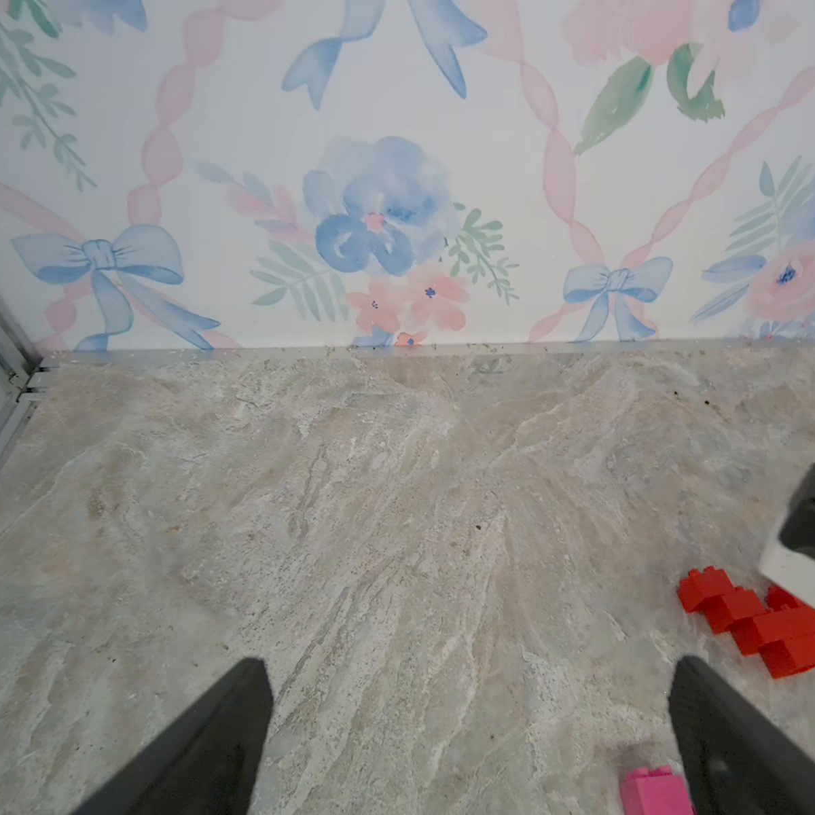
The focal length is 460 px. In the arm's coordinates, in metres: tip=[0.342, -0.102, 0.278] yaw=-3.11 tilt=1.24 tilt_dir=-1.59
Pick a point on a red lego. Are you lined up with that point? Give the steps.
Red lego: at (761, 627)
Where the gripper would land if it went straight down: (421, 814)
Gap right in the picture ≈ 0.257 m
Gap up in the picture ≈ 0.104 m
Picture right, in the arm's axes = (cos(yaw), sin(yaw)) = (cos(-3.11), sin(-3.11)) = (-1.000, -0.032)
Picture up, in the arm's axes = (-sin(yaw), cos(yaw)) = (0.032, -1.000)
Move = gap right × picture right + gap up × picture up = 0.257 × (-1.000, -0.032) + 0.104 × (0.032, -1.000) = (-0.254, -0.112) m
Target = tip + move = (0.342, -0.102) + (-0.254, -0.112) = (0.088, -0.214) m
Length of the move = √((-0.254)² + (-0.112)²) = 0.278 m
Lined up (within 0.02 m)? 0.278 ≥ 0.02, so no
